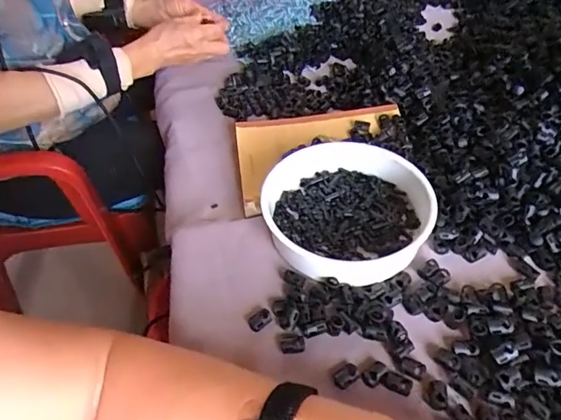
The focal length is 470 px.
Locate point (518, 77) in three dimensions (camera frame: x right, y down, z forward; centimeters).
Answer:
(30.4, -17.0, 58.7)

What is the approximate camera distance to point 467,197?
47.2 cm

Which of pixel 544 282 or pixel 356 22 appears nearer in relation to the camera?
pixel 544 282

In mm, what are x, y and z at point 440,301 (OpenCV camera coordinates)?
(141, 81, 415)

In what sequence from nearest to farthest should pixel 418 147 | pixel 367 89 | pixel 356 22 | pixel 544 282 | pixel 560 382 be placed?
pixel 560 382, pixel 544 282, pixel 418 147, pixel 367 89, pixel 356 22

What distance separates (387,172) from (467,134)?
0.12m

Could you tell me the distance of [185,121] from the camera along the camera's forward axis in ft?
2.08

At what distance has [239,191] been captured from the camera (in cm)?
53.1

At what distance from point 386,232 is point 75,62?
0.45 meters

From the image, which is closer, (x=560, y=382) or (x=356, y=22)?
(x=560, y=382)

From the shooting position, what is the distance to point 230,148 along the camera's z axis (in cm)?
58.6

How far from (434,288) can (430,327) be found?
0.113ft

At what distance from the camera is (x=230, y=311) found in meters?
0.42

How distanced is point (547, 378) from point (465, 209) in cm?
16.7

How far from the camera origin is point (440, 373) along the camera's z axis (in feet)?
1.24

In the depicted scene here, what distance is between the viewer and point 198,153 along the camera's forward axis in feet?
1.94

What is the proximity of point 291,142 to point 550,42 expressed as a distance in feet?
1.17

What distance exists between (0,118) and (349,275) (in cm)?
45.2

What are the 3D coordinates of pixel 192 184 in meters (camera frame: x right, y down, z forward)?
(-0.104, -0.031, 0.553)

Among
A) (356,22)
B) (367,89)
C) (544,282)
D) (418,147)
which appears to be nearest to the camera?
(544,282)

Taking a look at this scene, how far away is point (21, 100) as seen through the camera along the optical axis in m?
0.56

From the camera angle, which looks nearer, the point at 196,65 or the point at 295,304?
the point at 295,304

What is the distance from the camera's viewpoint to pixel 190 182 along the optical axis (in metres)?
0.56
